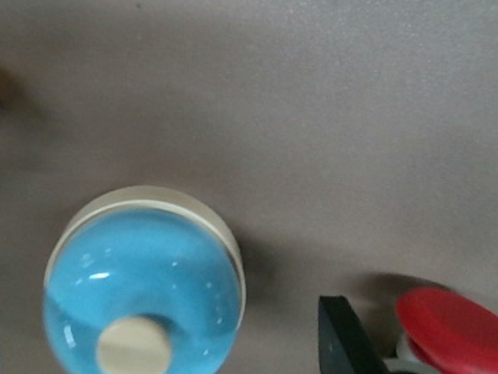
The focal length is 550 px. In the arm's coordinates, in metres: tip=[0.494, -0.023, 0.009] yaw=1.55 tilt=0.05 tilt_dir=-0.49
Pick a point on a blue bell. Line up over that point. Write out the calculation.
Blue bell: at (145, 293)
Where the gripper would land: (156, 308)
Gap right in the image: about -0.001 m
Gap up in the image: about 0.013 m
Image right, in the arm's axes = (cos(yaw), sin(yaw)) = (cos(1.55), sin(1.55)) = (0.021, 1.000)
Image up, in the arm's axes = (-sin(yaw), cos(yaw)) = (-1.000, 0.021)
Move = gap right * image right + gap up * image up = -0.001 * (0.021, 1.000) + 0.013 * (-1.000, 0.021) = (-0.013, -0.001) m
Target = tip + move = (0.494, -0.023) + (-0.013, -0.001) = (0.481, -0.024) m
Distance to move = sqrt((-0.013)^2 + (-0.001)^2) = 0.013 m
Lined up to begin with (within 0.02 m)? 0.013 < 0.02, so yes
